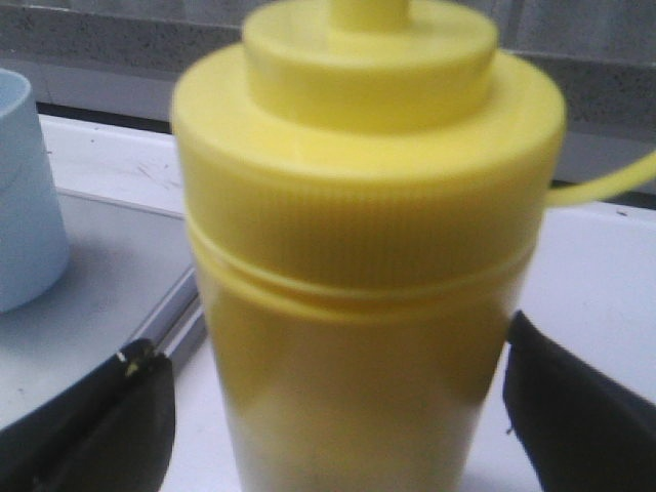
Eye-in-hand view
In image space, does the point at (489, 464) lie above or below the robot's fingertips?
The point at (489, 464) appears below the robot's fingertips in the camera image.
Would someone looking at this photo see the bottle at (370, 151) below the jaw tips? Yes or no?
No.
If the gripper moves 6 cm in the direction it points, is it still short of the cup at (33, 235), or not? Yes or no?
Yes
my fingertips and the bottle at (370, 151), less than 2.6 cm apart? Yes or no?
No
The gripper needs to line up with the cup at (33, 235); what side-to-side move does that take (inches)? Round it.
Looks like 5 in to the left.
